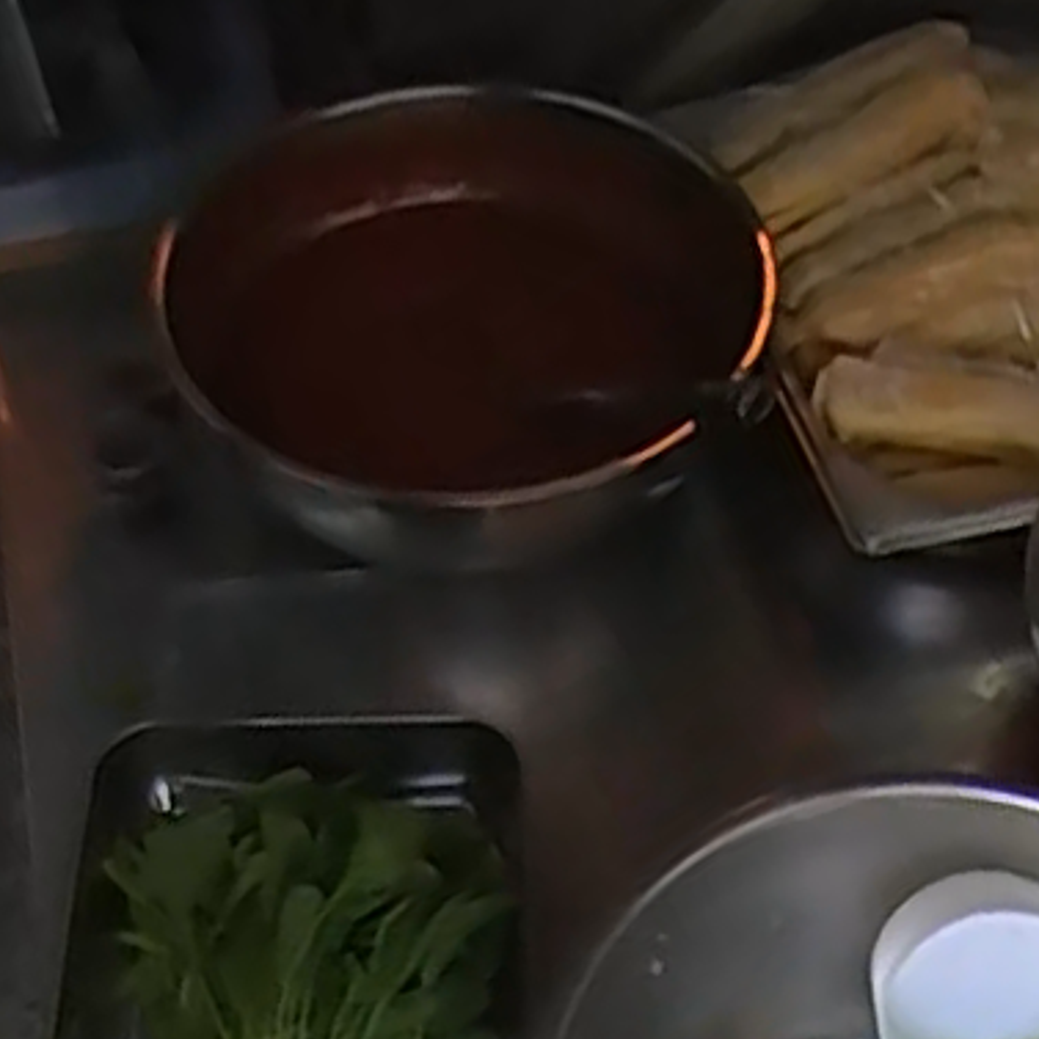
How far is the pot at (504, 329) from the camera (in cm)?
79.3
